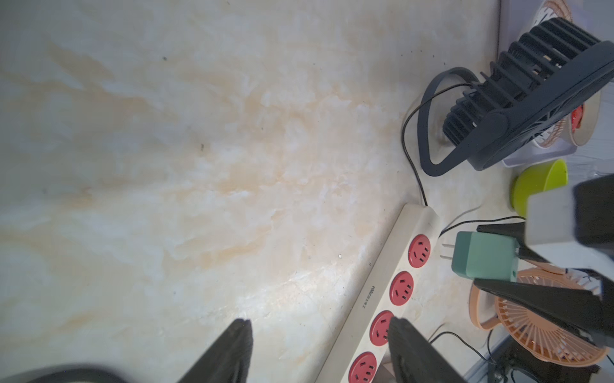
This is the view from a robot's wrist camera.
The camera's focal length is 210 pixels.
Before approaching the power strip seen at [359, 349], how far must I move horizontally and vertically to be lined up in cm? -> 5 centimeters right and 13 centimeters down
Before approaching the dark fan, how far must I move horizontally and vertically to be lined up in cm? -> 20 centimeters right and 10 centimeters up
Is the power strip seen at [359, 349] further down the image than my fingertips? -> yes
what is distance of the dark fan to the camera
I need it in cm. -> ~17 centimeters
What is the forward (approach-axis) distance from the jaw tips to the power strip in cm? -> ~7 centimeters
